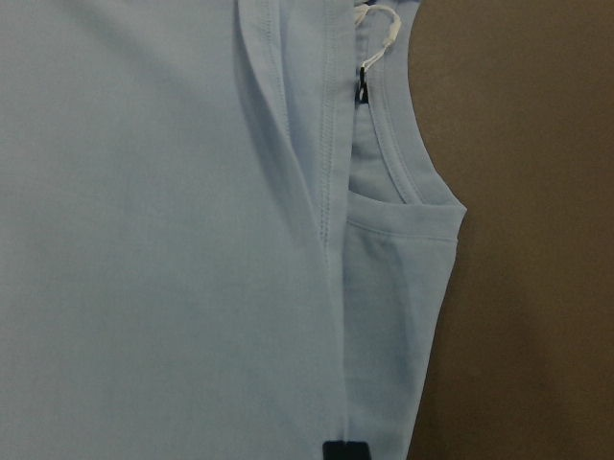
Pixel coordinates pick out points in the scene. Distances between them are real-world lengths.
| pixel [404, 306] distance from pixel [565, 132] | 0.140 m |
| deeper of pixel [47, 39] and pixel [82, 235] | pixel [47, 39] |
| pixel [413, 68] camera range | 0.271 m |
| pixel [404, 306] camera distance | 0.205 m |
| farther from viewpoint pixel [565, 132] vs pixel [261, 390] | pixel [565, 132] |
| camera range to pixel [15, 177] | 0.241 m |
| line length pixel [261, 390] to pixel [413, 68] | 0.204 m |
